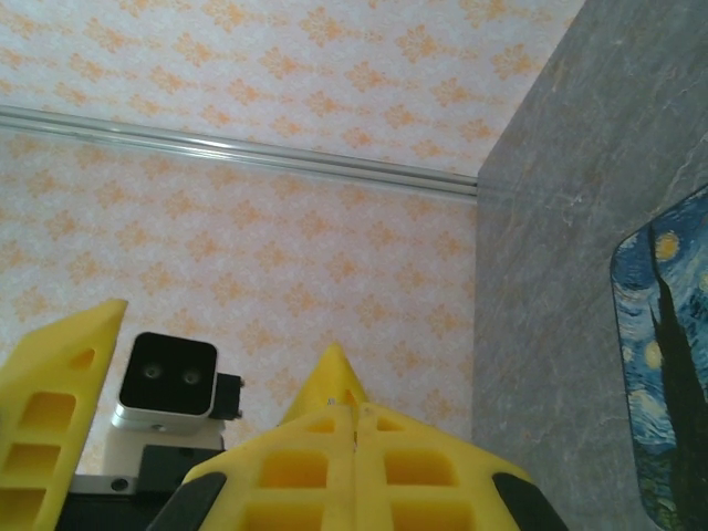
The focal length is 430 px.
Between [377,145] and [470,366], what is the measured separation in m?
0.41

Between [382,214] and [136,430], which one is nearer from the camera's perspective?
[136,430]

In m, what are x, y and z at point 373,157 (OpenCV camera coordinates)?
(0.027, -0.192, 0.798)

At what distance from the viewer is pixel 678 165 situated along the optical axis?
0.938ft

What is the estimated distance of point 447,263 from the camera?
778mm

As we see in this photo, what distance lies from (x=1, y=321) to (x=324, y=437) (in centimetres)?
83.9

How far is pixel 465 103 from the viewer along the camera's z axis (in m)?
0.63

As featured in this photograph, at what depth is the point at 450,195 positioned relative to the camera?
81.5 centimetres

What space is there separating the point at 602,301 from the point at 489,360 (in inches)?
9.86

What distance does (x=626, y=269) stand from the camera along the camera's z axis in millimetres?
209

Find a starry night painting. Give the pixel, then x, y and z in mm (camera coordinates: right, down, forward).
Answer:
(669, 365), at (127, 42, 175)

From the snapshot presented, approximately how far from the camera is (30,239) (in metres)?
0.73

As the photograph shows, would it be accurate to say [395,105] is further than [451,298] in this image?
No

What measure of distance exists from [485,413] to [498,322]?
0.12m

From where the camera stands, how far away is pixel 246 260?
752 millimetres

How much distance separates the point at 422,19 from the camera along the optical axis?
51.3 centimetres

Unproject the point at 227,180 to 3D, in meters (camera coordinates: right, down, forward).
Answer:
(-0.243, -0.150, 0.798)

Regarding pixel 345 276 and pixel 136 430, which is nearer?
pixel 136 430
